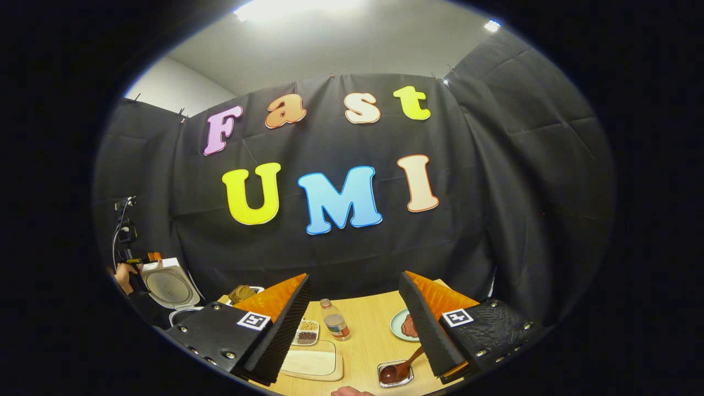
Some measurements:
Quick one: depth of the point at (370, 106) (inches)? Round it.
34 in or so.
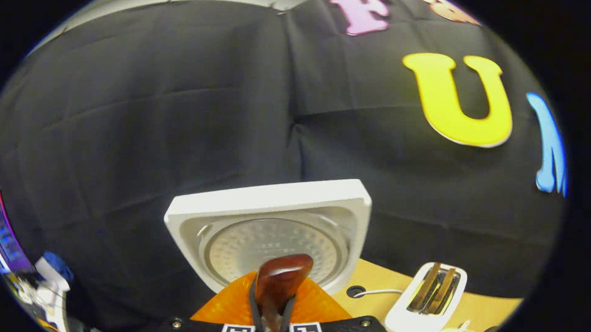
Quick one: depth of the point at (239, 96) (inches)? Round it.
29 in or so.
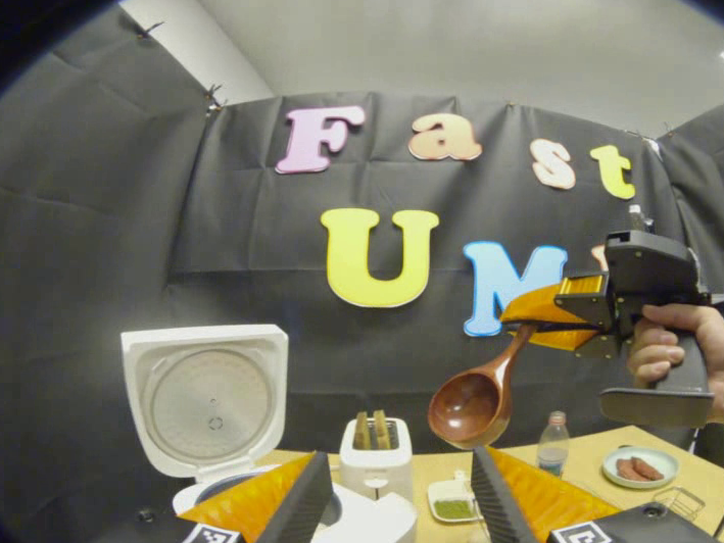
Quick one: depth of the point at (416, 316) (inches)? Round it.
37 in or so.
